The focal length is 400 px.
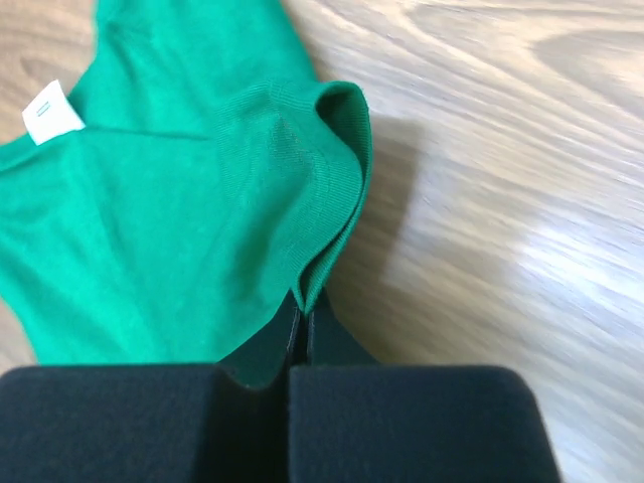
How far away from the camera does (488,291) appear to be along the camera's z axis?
14.1 centimetres

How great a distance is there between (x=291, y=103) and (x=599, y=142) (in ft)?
0.34

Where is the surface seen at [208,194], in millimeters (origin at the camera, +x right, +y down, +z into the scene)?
(-52, -22, 177)

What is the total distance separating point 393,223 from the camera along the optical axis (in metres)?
0.15

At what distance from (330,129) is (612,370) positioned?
124mm

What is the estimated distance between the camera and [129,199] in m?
0.20

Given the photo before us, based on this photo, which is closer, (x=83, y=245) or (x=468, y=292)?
(x=468, y=292)

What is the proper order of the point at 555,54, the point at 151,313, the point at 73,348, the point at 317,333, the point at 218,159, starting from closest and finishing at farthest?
the point at 317,333 → the point at 555,54 → the point at 218,159 → the point at 151,313 → the point at 73,348

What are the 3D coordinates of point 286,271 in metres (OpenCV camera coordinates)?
(-0.015, 0.010, 0.150)

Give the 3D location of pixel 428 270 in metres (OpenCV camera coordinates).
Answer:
(0.039, 0.010, 0.148)

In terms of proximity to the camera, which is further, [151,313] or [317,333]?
[151,313]

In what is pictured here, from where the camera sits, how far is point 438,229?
0.14m

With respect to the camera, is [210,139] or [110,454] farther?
[210,139]

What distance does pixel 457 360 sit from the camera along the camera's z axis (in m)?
0.15

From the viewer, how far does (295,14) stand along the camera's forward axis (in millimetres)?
158

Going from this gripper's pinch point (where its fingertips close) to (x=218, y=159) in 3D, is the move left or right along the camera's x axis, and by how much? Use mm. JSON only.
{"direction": "left", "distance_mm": 40}

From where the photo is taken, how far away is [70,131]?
8.06 inches

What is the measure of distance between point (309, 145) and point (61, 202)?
159mm

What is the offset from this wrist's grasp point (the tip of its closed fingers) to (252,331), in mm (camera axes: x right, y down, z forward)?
(-25, 17, 17)

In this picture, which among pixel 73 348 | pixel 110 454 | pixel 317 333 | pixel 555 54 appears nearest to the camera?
pixel 110 454

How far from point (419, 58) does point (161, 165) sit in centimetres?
12.4

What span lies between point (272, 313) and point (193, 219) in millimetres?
60

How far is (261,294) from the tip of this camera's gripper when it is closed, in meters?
0.03

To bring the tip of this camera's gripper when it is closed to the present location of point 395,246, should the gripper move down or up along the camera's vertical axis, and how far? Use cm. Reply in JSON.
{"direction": "up", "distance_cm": 1.9}

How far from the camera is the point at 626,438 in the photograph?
0.13m

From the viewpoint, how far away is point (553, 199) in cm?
13.0

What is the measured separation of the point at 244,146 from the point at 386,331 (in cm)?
9.5
